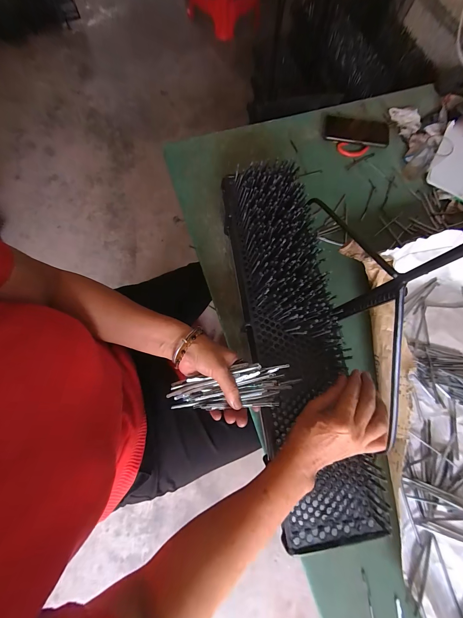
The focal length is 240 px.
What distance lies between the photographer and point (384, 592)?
0.408m

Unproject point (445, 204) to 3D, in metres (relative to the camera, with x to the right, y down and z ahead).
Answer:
(0.515, -0.257, 0.576)

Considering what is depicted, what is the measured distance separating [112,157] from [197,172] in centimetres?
105.8

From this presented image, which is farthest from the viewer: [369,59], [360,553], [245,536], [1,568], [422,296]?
[369,59]

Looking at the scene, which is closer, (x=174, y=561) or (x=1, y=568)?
(x=1, y=568)

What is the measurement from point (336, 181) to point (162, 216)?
891 millimetres

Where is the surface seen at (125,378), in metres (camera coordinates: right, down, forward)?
(-0.174, 0.110, 0.400)

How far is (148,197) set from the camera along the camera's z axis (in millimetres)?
1234

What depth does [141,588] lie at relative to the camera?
10.61 inches

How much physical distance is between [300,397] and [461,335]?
382mm

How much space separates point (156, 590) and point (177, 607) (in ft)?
0.107

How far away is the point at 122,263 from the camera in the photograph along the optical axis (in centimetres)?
117.6

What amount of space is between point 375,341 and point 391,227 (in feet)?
0.938

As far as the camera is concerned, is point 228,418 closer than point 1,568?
No

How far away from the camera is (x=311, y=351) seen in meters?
0.407

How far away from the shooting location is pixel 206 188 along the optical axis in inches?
20.77

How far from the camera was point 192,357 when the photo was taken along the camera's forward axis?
1.094 ft

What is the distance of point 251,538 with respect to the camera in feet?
0.899

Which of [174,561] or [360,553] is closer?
[174,561]

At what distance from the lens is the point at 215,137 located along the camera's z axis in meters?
0.596

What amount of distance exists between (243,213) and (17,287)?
342 millimetres

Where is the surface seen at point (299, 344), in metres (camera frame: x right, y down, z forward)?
(0.112, 0.055, 0.407)

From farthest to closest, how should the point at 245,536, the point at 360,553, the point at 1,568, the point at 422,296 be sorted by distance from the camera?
the point at 422,296 → the point at 360,553 → the point at 245,536 → the point at 1,568
